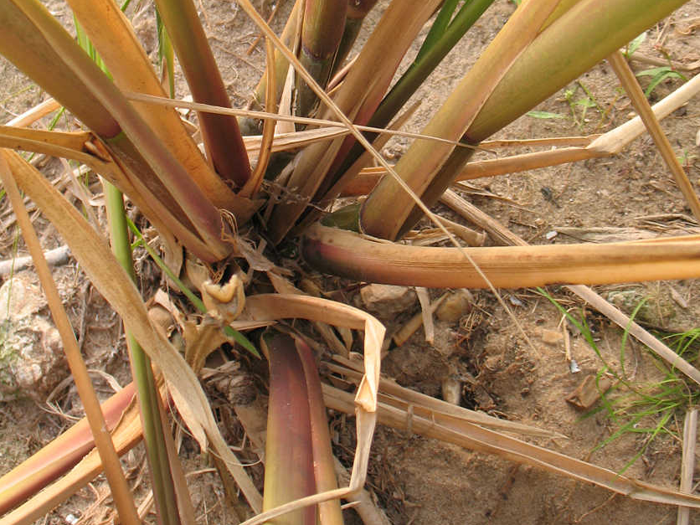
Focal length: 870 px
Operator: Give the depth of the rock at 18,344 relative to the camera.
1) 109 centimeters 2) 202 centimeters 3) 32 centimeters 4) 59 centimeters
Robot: 4
